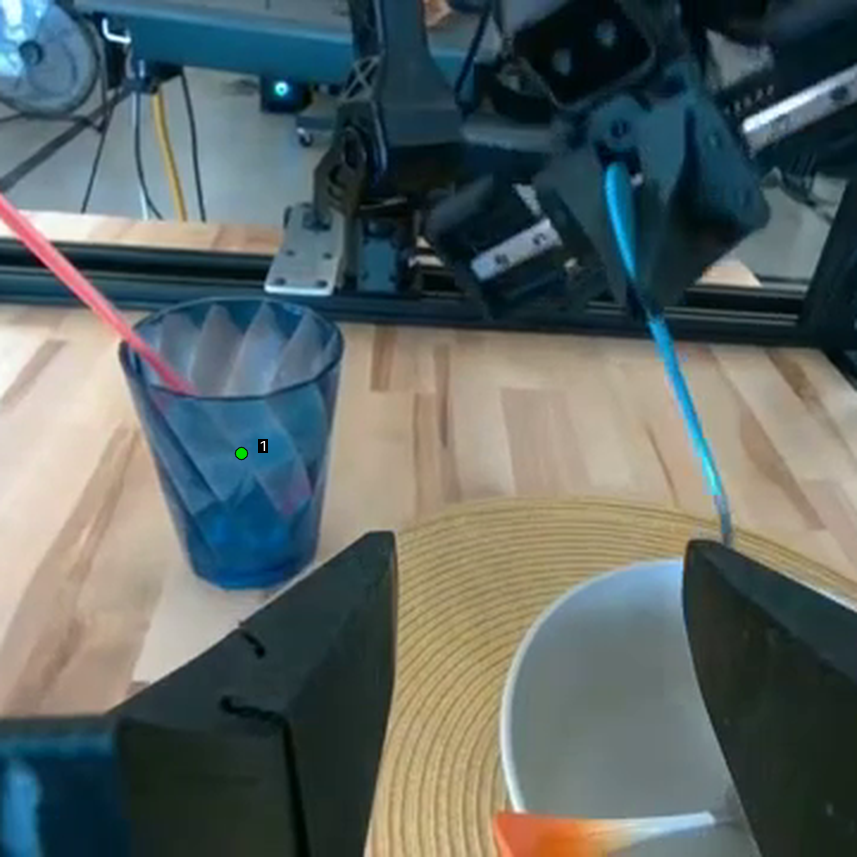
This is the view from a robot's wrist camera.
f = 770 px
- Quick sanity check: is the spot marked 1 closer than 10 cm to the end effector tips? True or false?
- false
